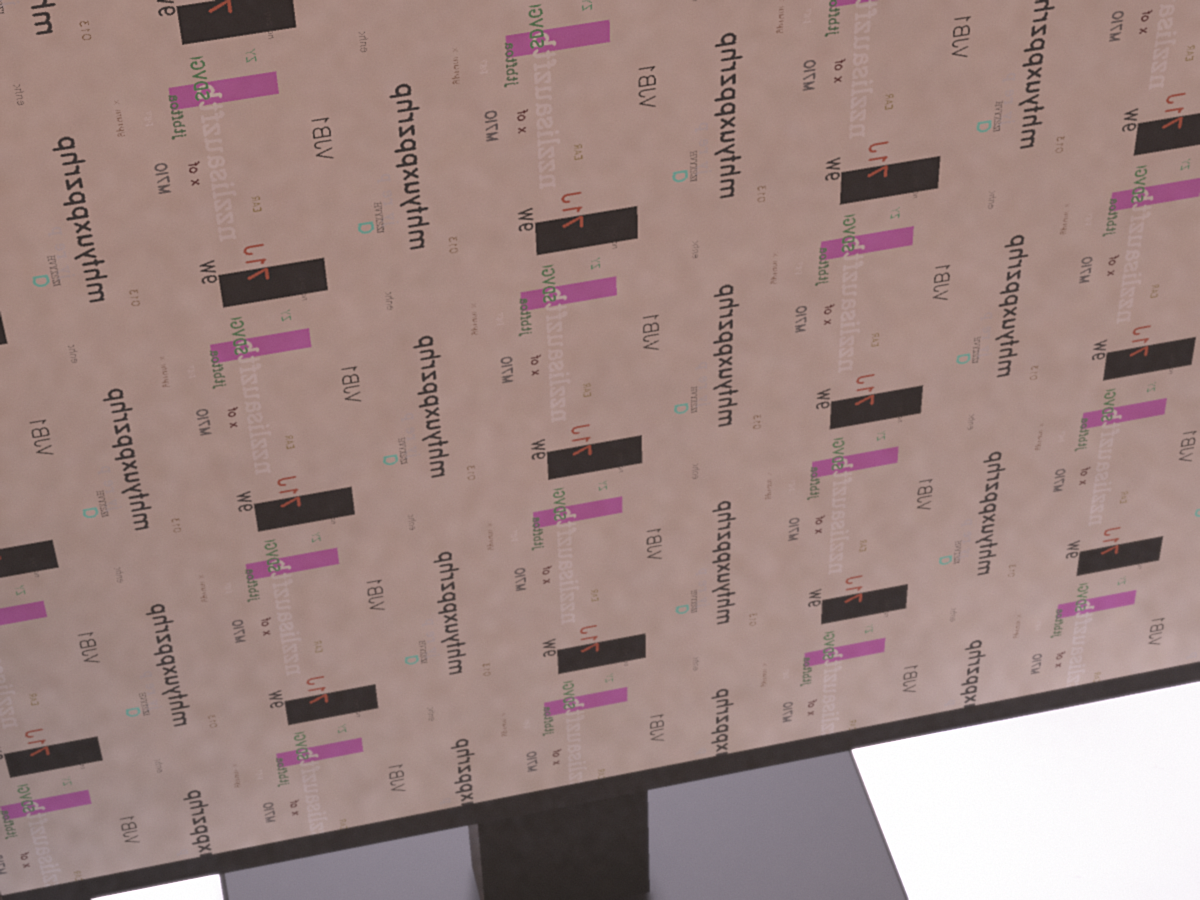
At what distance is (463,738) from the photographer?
32.85 inches

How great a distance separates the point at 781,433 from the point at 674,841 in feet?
0.697

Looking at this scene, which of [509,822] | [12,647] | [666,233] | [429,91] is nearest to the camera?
[429,91]

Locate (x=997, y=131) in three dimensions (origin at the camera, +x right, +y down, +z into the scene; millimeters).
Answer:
(102, -82, 720)

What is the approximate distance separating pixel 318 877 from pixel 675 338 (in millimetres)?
279

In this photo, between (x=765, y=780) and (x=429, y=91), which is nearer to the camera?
(x=429, y=91)

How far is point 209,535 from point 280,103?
14.2 centimetres

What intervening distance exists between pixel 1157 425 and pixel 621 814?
0.701ft

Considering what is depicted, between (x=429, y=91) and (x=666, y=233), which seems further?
(x=666, y=233)

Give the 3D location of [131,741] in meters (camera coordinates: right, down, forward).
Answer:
(-0.134, 0.083, 0.802)

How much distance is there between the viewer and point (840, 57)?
0.692m

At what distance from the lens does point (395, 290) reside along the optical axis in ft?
2.331

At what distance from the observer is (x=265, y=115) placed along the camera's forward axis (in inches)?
26.16

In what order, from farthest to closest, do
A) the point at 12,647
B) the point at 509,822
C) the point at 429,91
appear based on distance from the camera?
the point at 509,822, the point at 12,647, the point at 429,91

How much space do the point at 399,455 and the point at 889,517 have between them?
0.496ft

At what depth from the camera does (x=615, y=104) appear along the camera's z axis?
0.686 m

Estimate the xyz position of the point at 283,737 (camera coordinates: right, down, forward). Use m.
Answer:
(-0.092, 0.084, 0.816)

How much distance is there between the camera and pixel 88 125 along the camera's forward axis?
2.149ft

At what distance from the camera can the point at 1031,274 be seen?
0.757m

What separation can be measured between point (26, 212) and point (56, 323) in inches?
1.40

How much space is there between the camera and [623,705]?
0.841 meters

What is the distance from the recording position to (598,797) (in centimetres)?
86.9

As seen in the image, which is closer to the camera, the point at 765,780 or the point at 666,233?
the point at 666,233
